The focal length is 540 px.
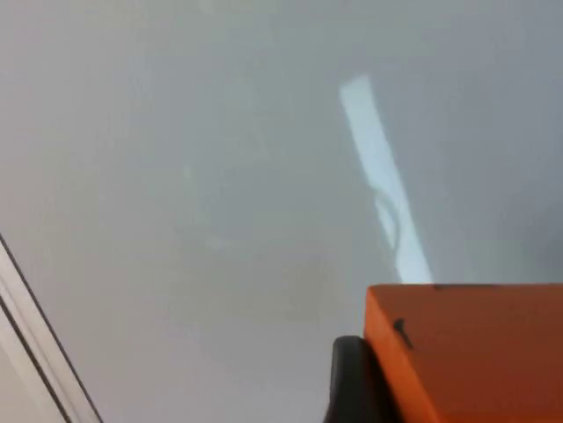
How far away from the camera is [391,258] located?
21.5 centimetres

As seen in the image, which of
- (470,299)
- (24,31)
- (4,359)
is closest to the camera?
(470,299)

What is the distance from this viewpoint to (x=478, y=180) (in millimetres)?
215

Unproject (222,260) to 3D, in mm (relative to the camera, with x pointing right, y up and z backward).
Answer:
(-24, -15, -204)

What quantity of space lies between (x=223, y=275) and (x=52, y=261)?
0.06 metres

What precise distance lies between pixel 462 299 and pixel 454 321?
0.01m

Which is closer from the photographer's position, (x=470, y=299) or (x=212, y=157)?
(x=470, y=299)

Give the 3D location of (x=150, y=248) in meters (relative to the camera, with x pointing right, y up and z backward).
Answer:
(-0.049, -0.010, -0.199)

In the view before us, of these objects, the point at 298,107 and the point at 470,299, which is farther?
the point at 298,107

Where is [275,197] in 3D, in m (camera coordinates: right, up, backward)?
(-0.003, 0.009, -0.203)

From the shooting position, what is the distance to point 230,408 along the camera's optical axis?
0.698 ft

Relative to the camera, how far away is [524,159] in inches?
8.53

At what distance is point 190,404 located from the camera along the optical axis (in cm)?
21.0

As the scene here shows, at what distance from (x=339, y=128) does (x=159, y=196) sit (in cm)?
7.1

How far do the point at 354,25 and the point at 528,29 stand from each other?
68mm

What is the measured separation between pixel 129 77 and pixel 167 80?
0.041 feet

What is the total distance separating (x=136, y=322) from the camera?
0.664 ft

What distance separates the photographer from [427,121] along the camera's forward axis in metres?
0.21

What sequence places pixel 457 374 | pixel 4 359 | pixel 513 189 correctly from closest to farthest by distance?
pixel 457 374
pixel 4 359
pixel 513 189

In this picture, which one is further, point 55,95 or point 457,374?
point 55,95

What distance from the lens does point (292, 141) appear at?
200 millimetres

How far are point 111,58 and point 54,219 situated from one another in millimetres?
59

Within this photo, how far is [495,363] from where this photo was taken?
0.289ft
